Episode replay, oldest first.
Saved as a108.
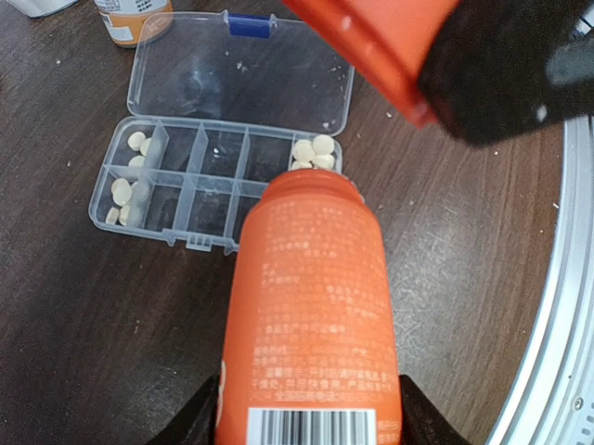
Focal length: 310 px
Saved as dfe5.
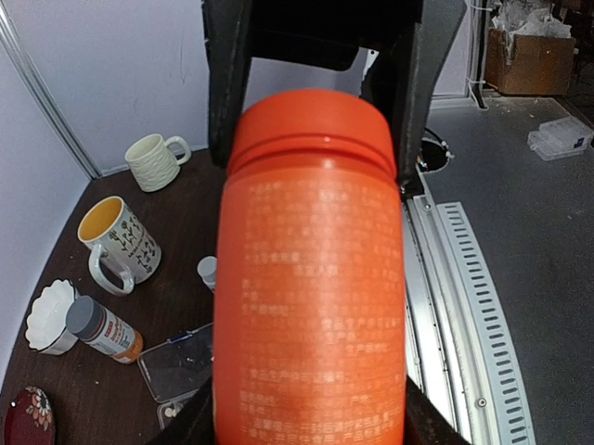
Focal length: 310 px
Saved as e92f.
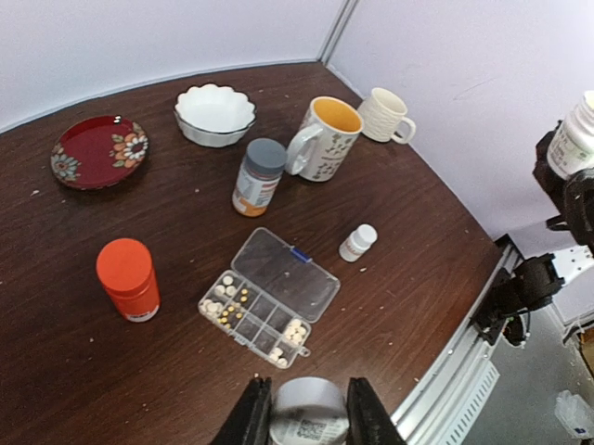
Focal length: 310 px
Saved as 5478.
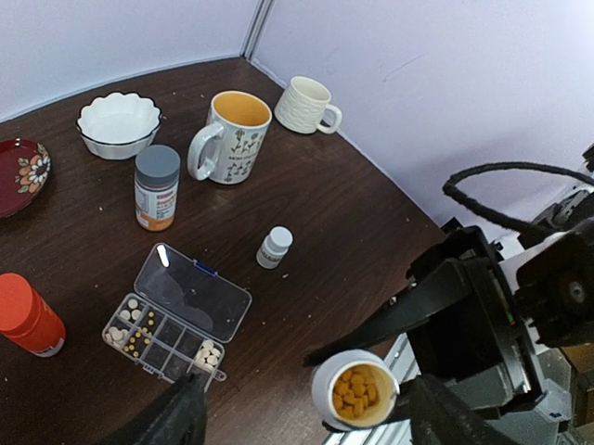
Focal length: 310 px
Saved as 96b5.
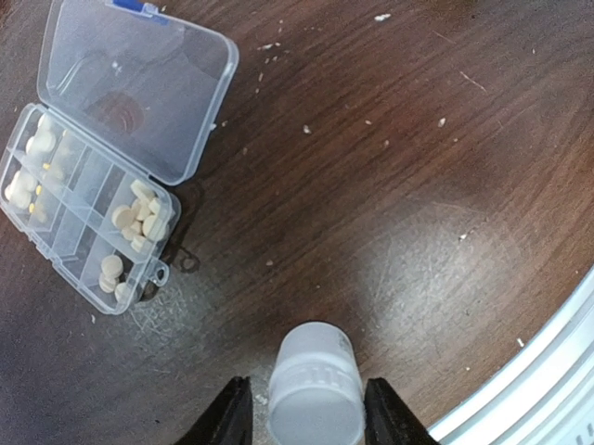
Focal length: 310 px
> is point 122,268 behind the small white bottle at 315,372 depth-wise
Yes
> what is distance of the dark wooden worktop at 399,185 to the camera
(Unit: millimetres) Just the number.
133
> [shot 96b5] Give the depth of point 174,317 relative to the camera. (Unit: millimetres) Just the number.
138
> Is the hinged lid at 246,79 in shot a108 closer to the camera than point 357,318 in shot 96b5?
No
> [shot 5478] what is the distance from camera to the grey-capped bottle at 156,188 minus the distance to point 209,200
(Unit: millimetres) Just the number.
-130
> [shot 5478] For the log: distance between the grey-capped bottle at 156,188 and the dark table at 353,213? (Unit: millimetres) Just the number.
344
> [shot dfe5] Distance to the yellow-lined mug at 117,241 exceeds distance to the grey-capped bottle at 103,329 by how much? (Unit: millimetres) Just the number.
73
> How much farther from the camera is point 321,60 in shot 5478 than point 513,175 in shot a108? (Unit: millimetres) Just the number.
497
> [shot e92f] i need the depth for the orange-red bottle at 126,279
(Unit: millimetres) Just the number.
236
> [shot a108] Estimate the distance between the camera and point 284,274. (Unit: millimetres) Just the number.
79
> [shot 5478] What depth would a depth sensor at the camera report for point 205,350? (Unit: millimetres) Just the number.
319
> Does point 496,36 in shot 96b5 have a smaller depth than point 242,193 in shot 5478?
Yes
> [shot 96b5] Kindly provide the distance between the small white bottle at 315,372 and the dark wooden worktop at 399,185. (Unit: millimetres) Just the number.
87
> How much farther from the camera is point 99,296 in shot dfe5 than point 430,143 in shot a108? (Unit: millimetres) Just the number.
260
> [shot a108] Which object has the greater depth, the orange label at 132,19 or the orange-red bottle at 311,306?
orange label
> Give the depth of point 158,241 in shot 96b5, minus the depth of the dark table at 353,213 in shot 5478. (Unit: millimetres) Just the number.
-423
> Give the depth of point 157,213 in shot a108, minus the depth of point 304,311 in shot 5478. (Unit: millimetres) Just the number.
-248
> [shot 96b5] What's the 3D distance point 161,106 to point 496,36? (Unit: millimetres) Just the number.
179
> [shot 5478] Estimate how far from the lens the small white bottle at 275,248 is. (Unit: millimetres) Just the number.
386
